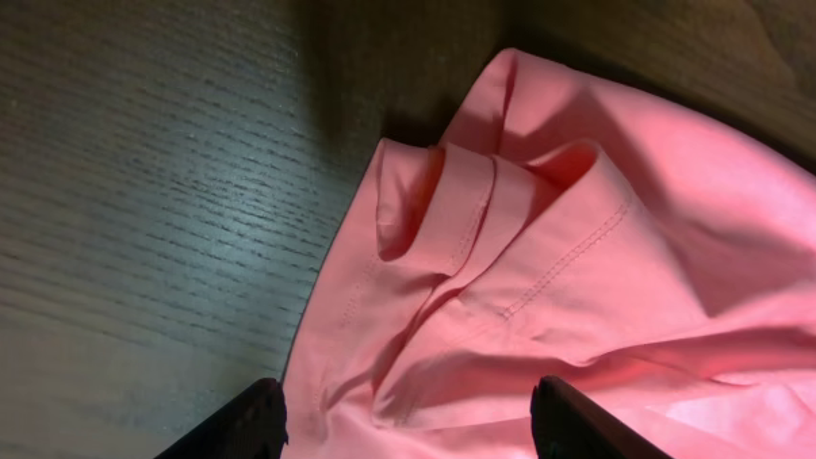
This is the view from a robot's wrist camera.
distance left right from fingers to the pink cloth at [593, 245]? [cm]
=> Right 6.2 centimetres.
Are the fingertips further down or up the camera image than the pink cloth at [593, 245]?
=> Down.
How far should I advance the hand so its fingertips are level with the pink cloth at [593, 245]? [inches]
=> 2.3 inches.
